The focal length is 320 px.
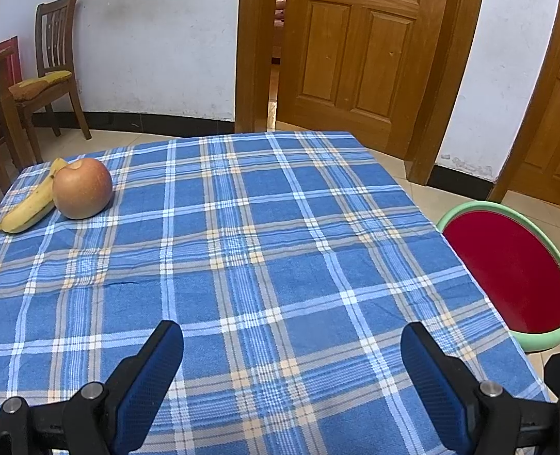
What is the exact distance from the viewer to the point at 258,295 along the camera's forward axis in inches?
10.31

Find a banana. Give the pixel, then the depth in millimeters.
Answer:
[28, 208], 284 millimeters

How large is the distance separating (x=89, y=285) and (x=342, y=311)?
9.00 inches

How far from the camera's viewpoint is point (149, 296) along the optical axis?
0.250 meters

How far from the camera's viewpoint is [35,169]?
391mm

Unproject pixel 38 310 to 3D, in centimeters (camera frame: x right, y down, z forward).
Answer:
(-22.3, 7.3, 22.2)

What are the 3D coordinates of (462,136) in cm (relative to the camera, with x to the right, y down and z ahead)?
(82.0, -42.1, 122.5)

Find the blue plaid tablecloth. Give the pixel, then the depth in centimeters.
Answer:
(221,259), 28.9 centimeters

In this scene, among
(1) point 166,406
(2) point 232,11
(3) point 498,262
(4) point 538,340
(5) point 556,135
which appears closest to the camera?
(1) point 166,406

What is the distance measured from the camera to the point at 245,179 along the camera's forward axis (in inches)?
15.38

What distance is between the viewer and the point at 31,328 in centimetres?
20.7

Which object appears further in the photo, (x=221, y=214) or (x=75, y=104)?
(x=75, y=104)

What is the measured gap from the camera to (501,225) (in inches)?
16.37

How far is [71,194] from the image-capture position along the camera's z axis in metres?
0.279

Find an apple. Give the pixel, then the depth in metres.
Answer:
(83,188), 0.285 metres

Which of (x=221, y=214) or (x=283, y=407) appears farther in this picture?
(x=221, y=214)

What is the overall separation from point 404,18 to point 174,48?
109.2 centimetres

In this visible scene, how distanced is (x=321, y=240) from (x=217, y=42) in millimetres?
1297

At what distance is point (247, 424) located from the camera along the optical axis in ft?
0.596

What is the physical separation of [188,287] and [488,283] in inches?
19.84
